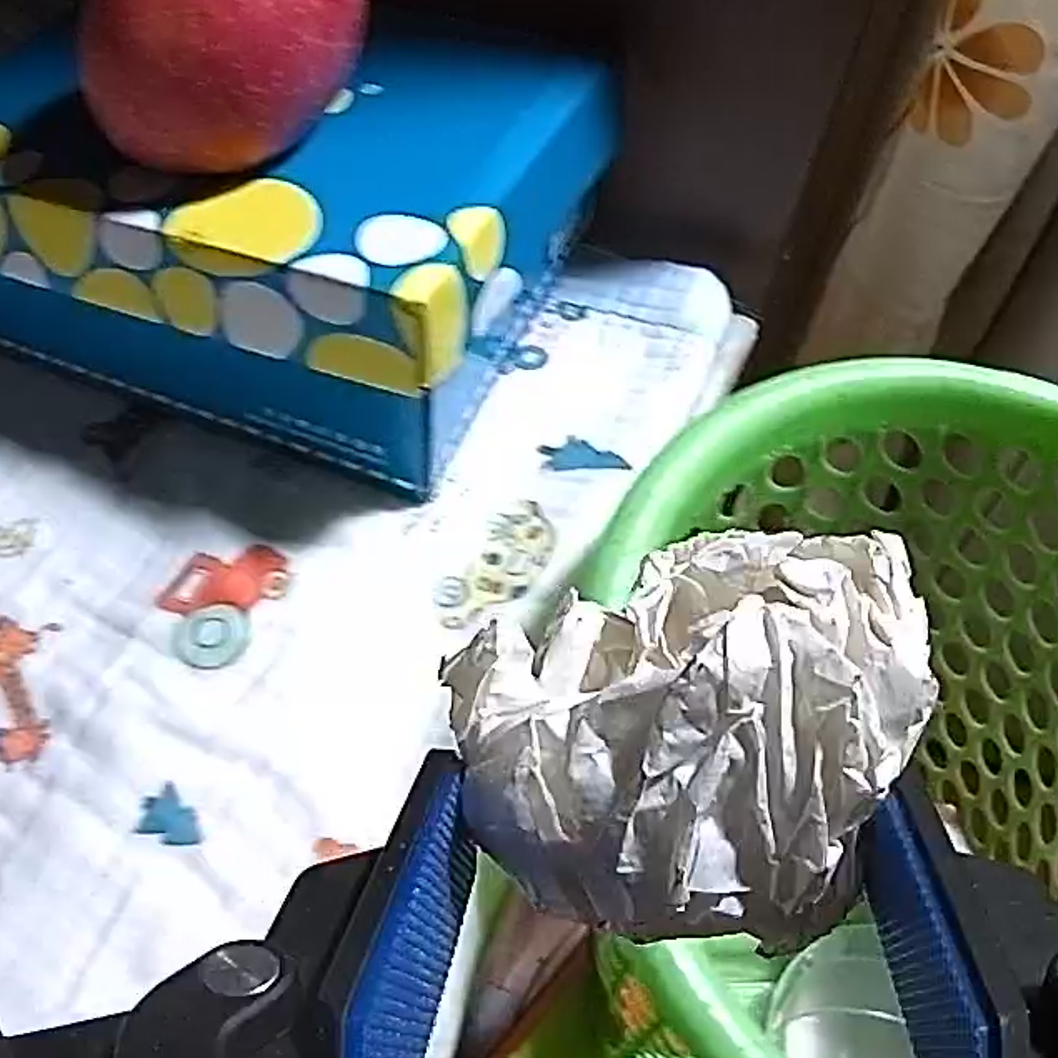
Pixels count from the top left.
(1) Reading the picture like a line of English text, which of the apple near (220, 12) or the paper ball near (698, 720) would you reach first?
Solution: the apple
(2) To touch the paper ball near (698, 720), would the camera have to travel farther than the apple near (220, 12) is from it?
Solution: no
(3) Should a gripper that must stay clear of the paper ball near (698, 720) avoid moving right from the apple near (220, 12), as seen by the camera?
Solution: yes
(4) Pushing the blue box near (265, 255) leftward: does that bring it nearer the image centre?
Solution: no
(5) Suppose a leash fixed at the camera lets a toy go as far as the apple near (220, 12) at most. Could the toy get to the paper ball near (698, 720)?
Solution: yes
